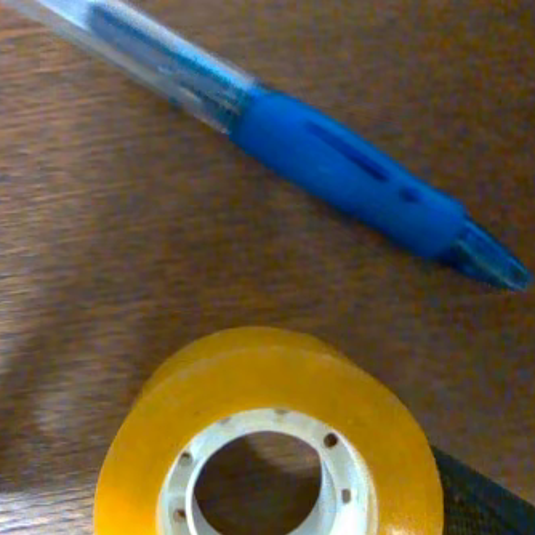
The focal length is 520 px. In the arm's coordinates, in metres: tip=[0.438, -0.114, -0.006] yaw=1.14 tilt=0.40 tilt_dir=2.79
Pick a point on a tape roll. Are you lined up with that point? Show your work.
Tape roll: at (252, 382)
Spot straight below the gripper: (189, 473)
Offset right in the image ≈ 0.009 m
Offset up in the image ≈ 0.023 m
Image right, in the arm's axes = (cos(yaw), sin(yaw)) = (cos(1.14), sin(1.14)) = (0.418, 0.909)
Image up, in the arm's axes = (-sin(yaw), cos(yaw)) = (-0.909, 0.418)
Move = offset right × image right + offset up × image up = 0.009 × (0.418, 0.909) + 0.023 × (-0.909, 0.418) = (-0.017, 0.018) m
Goal = tip + move = (0.438, -0.114) + (-0.017, 0.018) = (0.421, -0.096) m
Length of the move = √((-0.017)² + 0.018²) = 0.025 m
Lined up (within 0.02 m)? 0.025 ≥ 0.02, so no
